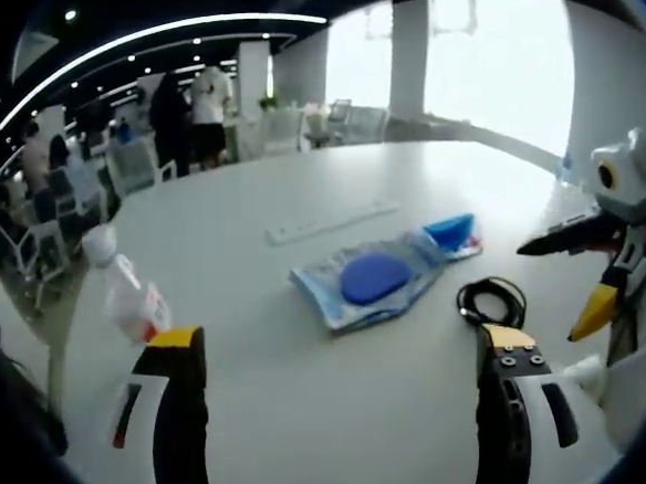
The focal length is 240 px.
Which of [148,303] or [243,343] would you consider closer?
[148,303]

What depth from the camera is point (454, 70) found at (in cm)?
171.0

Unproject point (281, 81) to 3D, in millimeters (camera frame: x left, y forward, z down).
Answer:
(1200, 5201, -4311)

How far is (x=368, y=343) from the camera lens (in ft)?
0.81

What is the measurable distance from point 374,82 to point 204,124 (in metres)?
2.41

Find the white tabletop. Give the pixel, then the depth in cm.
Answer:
[308,414], 17.9 cm

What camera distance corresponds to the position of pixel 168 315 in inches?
7.89

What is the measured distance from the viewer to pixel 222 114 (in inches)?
81.41

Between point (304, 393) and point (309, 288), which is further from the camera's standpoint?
point (309, 288)

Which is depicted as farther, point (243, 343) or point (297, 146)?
point (297, 146)

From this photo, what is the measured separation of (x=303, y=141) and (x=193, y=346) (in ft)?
7.48

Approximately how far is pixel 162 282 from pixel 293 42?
6.22 m

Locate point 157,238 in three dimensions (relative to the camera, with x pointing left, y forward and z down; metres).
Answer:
(0.370, 0.430, -0.004)

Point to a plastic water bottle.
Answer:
(125,291)

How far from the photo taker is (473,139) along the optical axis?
1861mm

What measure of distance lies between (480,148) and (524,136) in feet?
2.33

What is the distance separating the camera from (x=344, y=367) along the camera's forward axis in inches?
8.78

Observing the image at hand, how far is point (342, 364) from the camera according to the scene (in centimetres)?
22.7

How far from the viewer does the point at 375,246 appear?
373 millimetres
